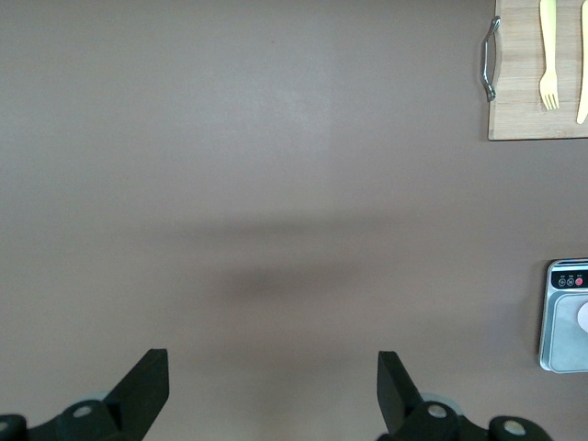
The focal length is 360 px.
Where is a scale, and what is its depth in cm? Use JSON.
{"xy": [564, 333], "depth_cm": 59.6}
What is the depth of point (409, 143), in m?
0.558
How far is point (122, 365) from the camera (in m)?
0.609
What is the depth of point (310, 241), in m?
0.581
